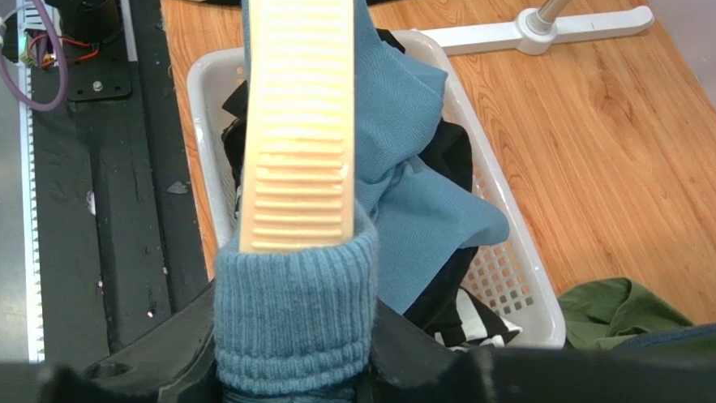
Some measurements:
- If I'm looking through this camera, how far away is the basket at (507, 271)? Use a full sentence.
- The basket at (507, 271) appears at a camera distance of 50.0 centimeters.
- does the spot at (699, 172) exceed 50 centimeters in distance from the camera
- yes
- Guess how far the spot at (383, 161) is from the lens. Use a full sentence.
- Measured from the camera, the spot at (383, 161) is 38.9 centimeters away.
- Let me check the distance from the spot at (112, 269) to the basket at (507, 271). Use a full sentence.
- Measured in 3D, the distance from the spot at (112, 269) to the basket at (507, 271) is 37.2 centimeters.
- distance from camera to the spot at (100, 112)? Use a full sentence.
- From the lens, the spot at (100, 112) is about 54.0 centimeters away.
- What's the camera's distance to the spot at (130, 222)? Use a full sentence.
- In this image, the depth of the spot at (130, 222) is roughly 50.2 centimeters.
